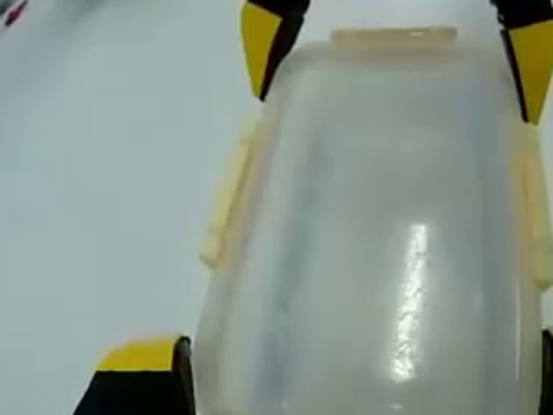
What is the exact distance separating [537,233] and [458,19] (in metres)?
0.208

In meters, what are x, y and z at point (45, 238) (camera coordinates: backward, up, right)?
(-0.280, -0.031, -0.192)

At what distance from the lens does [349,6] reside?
1.002ft

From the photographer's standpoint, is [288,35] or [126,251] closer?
[288,35]

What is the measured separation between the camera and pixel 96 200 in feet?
0.915

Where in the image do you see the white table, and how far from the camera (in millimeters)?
(41, 211), 298 millimeters

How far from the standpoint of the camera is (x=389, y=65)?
8.68 inches

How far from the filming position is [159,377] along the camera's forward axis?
0.357 ft

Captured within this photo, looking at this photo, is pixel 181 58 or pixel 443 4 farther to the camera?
pixel 181 58

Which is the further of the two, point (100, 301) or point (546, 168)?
point (100, 301)

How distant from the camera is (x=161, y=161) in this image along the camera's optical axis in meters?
0.276

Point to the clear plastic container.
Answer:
(373,248)

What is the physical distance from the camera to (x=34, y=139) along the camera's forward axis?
35.9cm

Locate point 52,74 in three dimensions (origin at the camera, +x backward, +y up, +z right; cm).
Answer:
(-42.2, 15.2, -29.7)

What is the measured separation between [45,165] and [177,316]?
223 mm

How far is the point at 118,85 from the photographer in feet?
1.143

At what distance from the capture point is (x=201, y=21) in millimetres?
361

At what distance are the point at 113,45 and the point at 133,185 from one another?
226 millimetres

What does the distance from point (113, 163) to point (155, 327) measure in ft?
0.463
